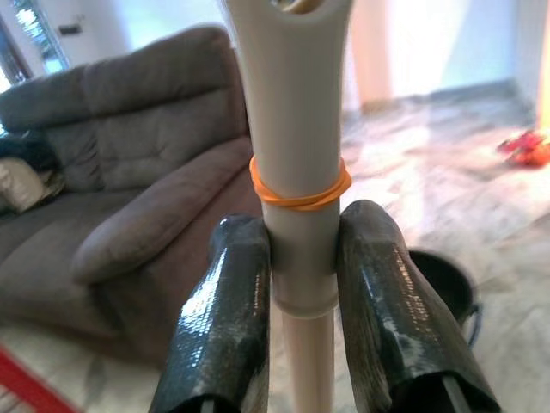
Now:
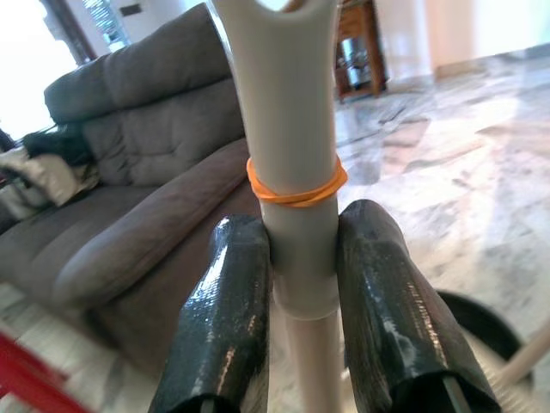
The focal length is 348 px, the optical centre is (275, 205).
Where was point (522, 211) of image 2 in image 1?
[444, 207]
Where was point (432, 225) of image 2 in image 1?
hidden
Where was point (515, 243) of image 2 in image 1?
[441, 229]
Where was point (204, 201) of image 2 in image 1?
[207, 189]
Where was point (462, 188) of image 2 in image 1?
[396, 194]
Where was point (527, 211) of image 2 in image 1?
[447, 207]
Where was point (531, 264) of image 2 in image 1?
[455, 242]
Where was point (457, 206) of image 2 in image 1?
[395, 207]
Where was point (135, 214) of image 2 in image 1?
[145, 199]
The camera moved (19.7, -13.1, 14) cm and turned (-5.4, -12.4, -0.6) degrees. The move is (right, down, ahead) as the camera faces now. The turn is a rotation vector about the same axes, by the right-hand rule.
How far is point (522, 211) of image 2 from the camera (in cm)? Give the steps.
Match in image 1: (444, 207)
Lens distortion: small
Without the rotation = (444, 207) rotated by (5.4, 12.4, 0.6) degrees = (551, 174)
Disparity in y = 174 - 211 = -37 px
Pixels from centre = 174 - 205 = -31 px
Depth = (focal length · move down - pixels from centre · move ahead) / disparity = (348 · (-13.1) - (-31) · 14) / (-37) = (-4558.8 - (-434)) / (-37) = -4124.8 / (-37) = 111.5 cm
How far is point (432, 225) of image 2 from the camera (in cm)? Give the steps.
Match in image 1: hidden, so can't triangulate
Depth ≈ 121.3 cm
